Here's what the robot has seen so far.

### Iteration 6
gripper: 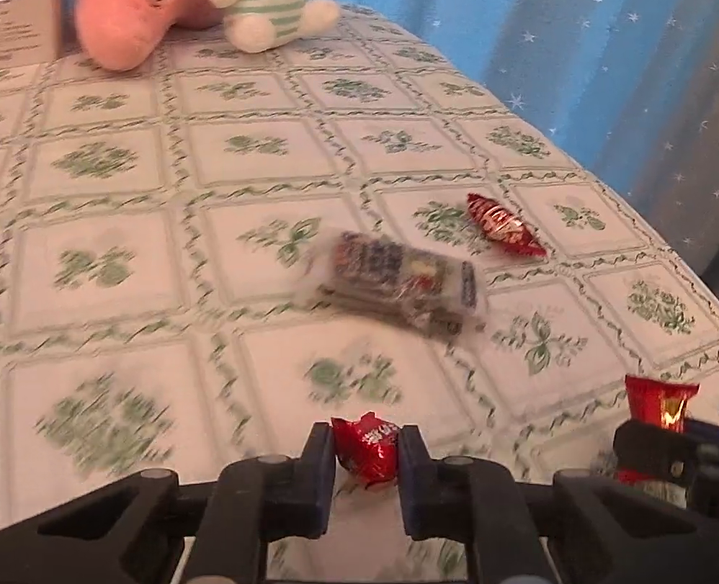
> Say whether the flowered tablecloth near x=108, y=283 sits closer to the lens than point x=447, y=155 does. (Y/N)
Y.
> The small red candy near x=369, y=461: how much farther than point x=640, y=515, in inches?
2.5

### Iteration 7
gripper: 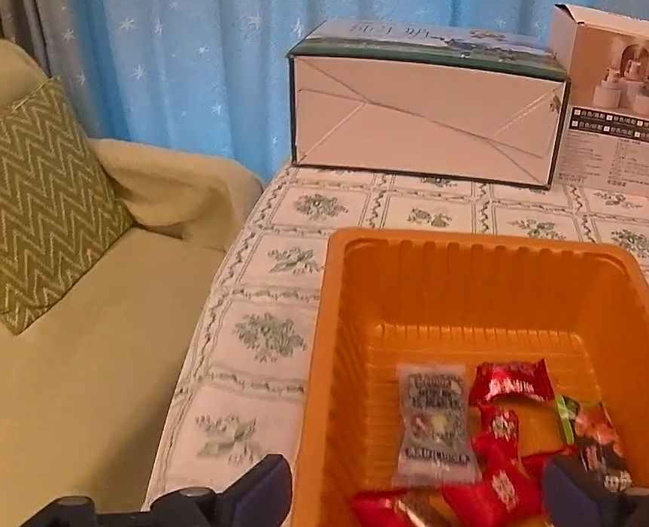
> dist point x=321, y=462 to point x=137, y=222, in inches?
40.4

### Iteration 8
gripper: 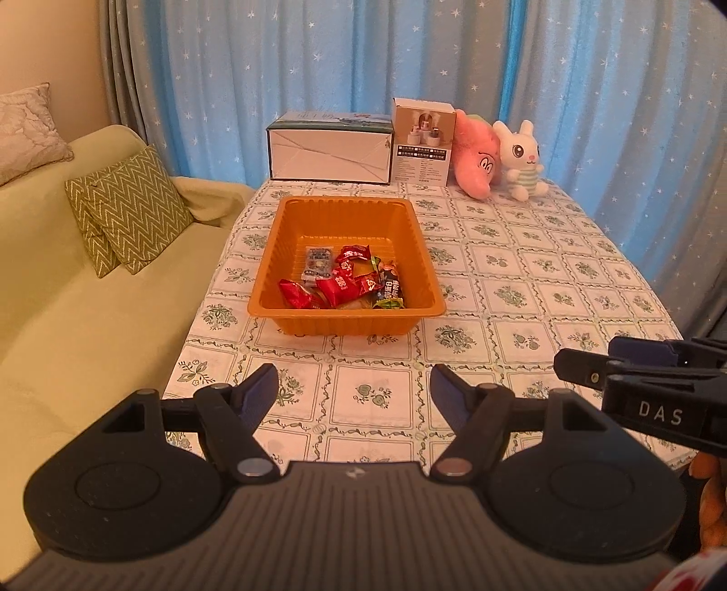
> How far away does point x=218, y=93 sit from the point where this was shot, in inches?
41.4
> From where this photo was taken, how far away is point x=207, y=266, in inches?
41.1
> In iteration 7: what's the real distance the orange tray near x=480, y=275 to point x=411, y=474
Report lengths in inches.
6.1
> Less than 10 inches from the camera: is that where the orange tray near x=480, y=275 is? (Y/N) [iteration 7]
N.
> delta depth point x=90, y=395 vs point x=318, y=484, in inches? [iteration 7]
22.5
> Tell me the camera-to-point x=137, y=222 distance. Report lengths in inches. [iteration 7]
45.8
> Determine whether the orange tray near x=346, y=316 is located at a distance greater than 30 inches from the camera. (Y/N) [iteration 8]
N.
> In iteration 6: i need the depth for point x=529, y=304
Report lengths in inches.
10.7
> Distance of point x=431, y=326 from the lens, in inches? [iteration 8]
16.8
